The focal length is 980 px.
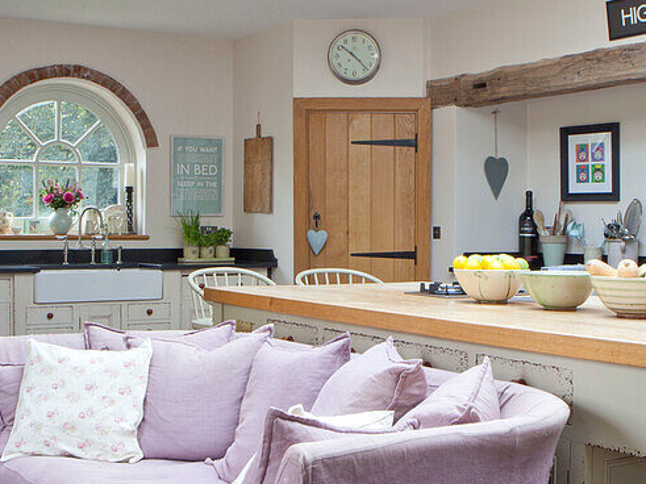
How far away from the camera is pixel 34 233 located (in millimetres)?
6983

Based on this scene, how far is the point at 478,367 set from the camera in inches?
95.3

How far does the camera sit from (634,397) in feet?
7.42

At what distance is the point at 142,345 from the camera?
10.9 feet

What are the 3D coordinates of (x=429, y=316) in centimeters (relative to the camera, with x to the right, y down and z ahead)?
(32, 22, 291)

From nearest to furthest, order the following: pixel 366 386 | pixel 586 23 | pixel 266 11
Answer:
1. pixel 366 386
2. pixel 586 23
3. pixel 266 11

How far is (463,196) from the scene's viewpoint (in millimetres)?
6364

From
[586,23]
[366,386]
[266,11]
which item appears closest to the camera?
[366,386]

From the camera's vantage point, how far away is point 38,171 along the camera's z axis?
7.04 meters

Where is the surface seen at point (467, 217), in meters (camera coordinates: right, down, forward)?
(0.94, -0.16, 6.39)

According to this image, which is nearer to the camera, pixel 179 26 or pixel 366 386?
pixel 366 386

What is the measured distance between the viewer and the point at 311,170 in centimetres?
663

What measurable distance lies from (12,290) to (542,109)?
361cm

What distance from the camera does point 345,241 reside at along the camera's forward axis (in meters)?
6.64

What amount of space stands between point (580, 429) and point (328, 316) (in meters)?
1.20

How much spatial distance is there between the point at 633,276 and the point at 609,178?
3.28 metres

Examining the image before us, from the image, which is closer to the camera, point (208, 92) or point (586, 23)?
point (586, 23)

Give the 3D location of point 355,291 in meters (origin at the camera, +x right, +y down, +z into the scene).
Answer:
(0.13, 0.20, 4.01)

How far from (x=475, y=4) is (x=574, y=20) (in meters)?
0.80

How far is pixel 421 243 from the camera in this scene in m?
6.51

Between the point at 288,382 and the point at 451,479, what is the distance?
1.04 meters

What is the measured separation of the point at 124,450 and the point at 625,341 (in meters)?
1.59
